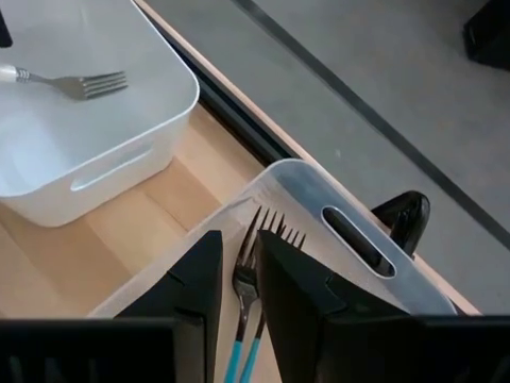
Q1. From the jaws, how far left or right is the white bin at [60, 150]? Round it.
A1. About 0.13 metres left, I think.

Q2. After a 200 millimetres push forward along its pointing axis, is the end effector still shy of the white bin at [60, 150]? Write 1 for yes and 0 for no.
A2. 0

